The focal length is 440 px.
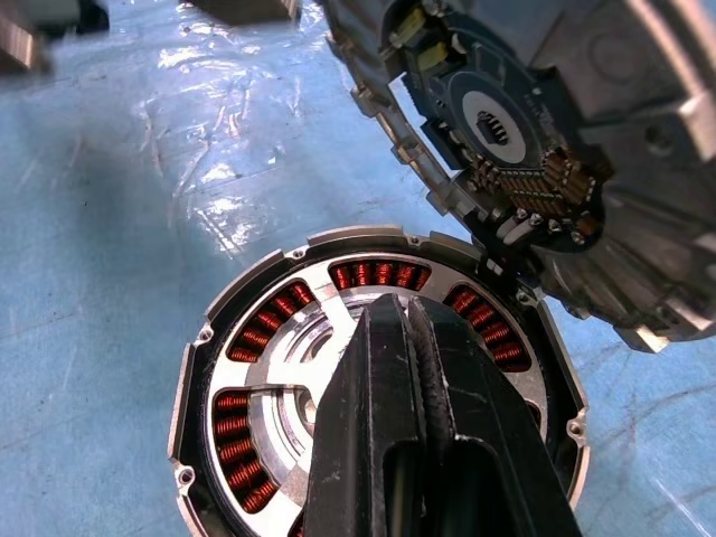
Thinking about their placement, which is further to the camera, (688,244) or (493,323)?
(493,323)

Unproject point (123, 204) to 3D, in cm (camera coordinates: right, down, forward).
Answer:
(-10.2, -2.9, 19.4)

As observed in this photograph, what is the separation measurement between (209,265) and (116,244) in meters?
0.04

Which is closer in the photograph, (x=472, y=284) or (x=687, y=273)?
(x=687, y=273)

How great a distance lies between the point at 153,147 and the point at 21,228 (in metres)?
0.07

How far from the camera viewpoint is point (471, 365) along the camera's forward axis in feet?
0.23

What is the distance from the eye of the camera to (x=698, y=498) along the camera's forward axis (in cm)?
10.8

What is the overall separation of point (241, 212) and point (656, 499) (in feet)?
0.55

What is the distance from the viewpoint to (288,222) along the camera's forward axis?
7.15 inches

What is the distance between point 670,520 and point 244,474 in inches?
3.99

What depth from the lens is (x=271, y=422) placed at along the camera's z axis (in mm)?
102

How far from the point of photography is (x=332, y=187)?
19.5 centimetres

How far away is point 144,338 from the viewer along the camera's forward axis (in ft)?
0.48

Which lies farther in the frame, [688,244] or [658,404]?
[658,404]

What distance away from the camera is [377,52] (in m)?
0.09

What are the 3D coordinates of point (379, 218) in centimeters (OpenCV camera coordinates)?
(1.1, -2.0, 18.0)

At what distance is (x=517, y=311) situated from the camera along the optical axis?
0.362ft
